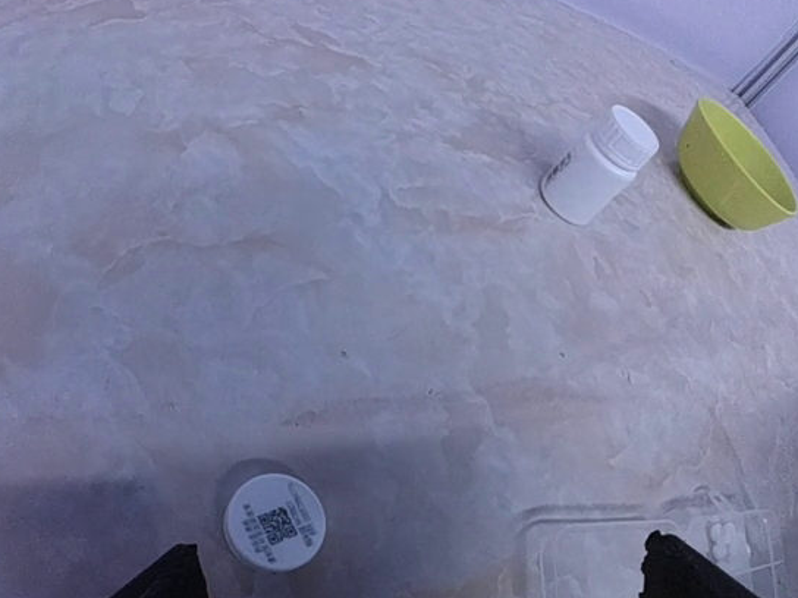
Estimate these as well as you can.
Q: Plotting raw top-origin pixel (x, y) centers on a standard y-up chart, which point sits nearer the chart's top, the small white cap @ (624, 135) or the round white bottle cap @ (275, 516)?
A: The round white bottle cap
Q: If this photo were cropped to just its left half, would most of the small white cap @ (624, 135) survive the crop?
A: No
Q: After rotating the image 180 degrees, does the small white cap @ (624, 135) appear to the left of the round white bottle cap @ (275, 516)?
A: Yes
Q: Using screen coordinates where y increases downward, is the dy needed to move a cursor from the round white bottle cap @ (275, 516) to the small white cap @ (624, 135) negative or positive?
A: Negative
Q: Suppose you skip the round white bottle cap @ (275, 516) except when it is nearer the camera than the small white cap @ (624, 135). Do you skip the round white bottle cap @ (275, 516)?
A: No
